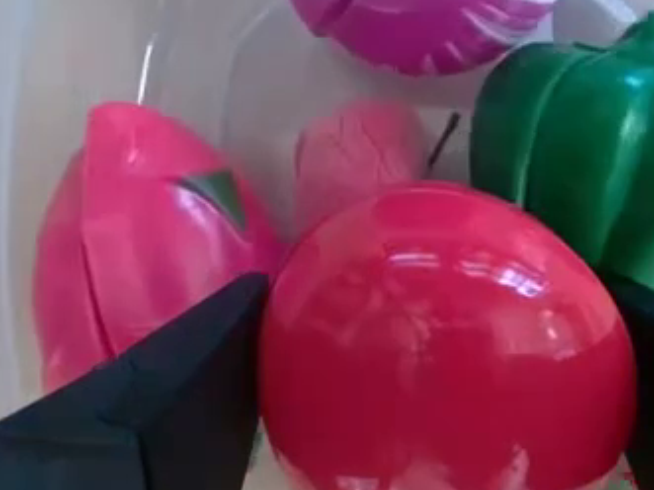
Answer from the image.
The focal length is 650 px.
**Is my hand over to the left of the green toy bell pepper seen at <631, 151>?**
Yes

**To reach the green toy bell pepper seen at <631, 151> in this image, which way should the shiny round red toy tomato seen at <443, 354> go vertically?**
up

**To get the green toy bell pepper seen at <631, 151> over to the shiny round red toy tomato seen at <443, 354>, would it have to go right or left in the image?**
left

